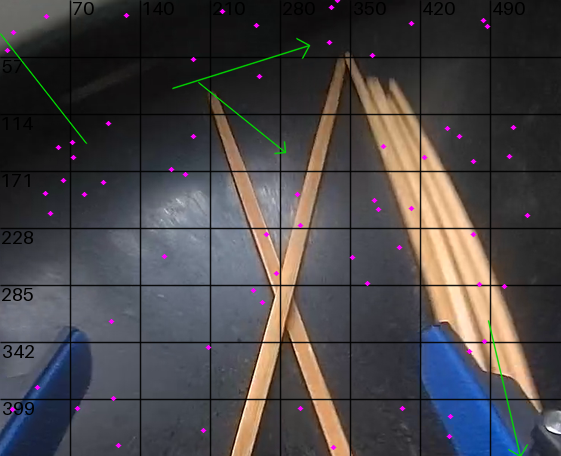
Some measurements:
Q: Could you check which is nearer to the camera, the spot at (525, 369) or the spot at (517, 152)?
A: spot at (525, 369)
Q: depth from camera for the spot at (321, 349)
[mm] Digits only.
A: 173
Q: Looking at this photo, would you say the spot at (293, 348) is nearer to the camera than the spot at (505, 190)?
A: yes
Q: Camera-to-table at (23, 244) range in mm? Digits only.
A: 190
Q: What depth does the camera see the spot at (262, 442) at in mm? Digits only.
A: 155
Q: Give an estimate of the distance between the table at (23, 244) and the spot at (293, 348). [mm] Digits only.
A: 130
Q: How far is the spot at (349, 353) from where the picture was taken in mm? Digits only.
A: 173
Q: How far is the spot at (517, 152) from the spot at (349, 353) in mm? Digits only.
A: 146
